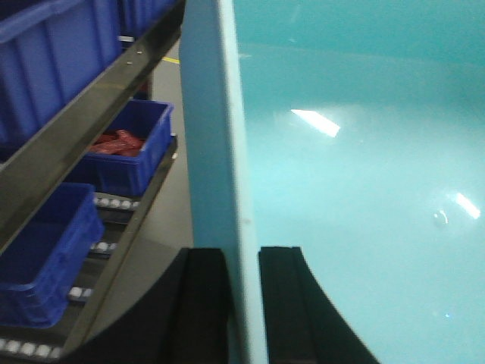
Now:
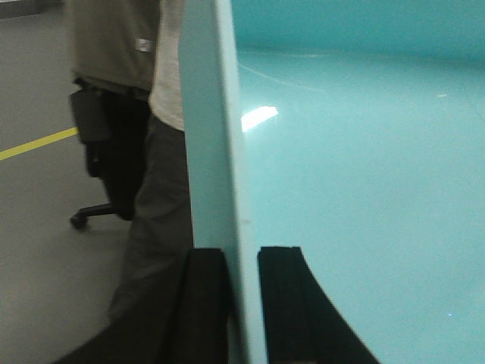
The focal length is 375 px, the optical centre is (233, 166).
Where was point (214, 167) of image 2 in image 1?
moved
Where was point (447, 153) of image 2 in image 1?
[455, 154]
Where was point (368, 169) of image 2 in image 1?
[377, 169]
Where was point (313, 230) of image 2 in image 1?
[322, 228]
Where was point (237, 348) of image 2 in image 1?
on the gripper
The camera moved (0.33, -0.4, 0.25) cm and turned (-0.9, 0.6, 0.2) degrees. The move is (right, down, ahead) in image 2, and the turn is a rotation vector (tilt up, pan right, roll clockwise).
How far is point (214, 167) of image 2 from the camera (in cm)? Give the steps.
In image 1: it moved, so can't triangulate
Estimated depth ≈ 11.7 cm
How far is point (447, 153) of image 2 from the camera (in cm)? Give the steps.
In image 1: (455, 154)
Lens distortion: small
Corrected for the turn = (455, 154) rotated by (0.9, -0.6, -0.2) degrees = (450, 147)
Disparity in y = 147 − 153 = -6 px, too small to triangulate
Estimated depth ≈ 24.4 cm
